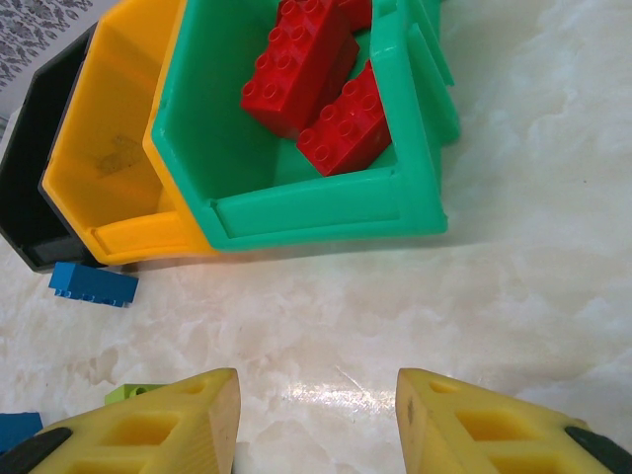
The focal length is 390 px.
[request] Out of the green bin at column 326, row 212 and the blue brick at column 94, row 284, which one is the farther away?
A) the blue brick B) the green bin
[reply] A
